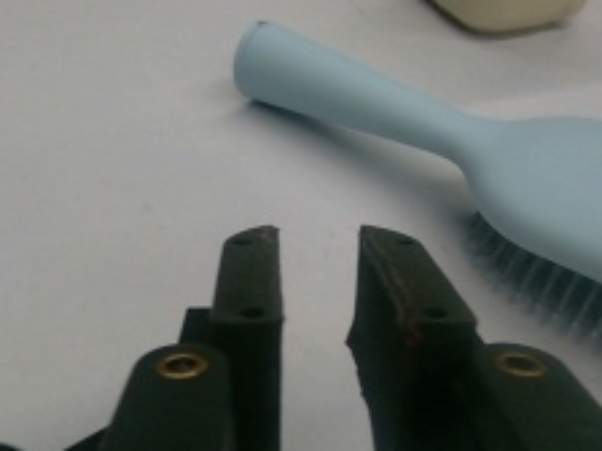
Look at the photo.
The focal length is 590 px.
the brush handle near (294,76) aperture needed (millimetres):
22
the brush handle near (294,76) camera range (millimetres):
225
